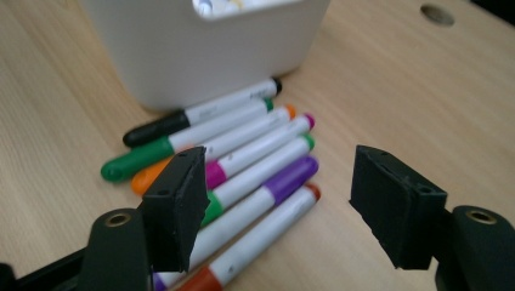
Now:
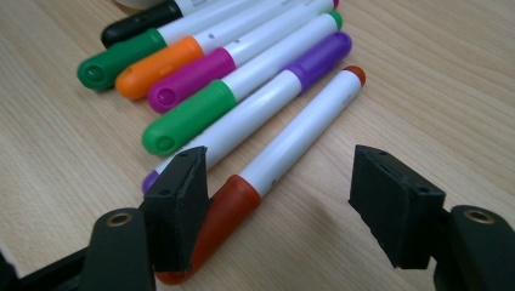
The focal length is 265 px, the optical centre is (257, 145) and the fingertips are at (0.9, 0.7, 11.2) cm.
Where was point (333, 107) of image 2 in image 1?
[291, 216]
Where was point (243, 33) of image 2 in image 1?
[235, 148]
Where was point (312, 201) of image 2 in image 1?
out of view
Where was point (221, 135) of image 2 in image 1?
[207, 238]
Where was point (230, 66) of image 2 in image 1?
[221, 177]
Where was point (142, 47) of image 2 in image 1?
[155, 153]
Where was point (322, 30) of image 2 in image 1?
[296, 153]
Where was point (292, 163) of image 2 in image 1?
[253, 258]
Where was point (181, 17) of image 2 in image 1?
[189, 127]
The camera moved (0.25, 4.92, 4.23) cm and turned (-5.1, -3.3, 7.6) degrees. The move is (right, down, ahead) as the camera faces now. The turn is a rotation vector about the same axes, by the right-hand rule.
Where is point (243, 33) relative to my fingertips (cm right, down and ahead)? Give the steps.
In image 1: (235, 148)
Lens distortion: small
With the camera's turn undone = (235, 148) rotated by (5.1, 3.3, -7.6) degrees = (249, 126)
Disparity in y = 126 - 33 = 93 px
Pixels from centre = 126 - 145 = -19 px
Depth = (focal length * move down - pixels from centre * move ahead) / disparity = (265 * 4.92 - (-19) * 4.23) / 93 = (1303.8 - (-80.37)) / 93 = 1384.17 / 93 = 14.9 cm
Right of the camera = (x - centre x) * depth / focal length = (243 - 257) * 14.9 / 265 = -0.8 cm
Down from the camera = (y - centre y) * depth / focal length = (33 - 145) * 14.9 / 265 = -6.3 cm
Offset = (right, down, depth) - fingertips = (-0.8, -6.3, 14.9) - (0.9, 0.7, 11.2) = (-1.7, -7.0, 3.7) cm
Would the fingertips close on that exact spot? no
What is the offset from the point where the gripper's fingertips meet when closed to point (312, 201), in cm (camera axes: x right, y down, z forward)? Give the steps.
In image 1: out of view, so can't triangulate
Depth by eye ~ 12.1 cm
Right of the camera = (x - centre x) * depth / focal length = (312 - 257) * 12.1 / 265 = 2.5 cm
Down from the camera = (y - centre y) * depth / focal length = (201 - 145) * 12.1 / 265 = 2.6 cm
Offset = (right, down, depth) - fingertips = (2.5, 2.6, 12.1) - (0.9, 0.7, 11.2) = (1.6, 1.9, 0.9) cm
Would the fingertips close on that exact spot? no
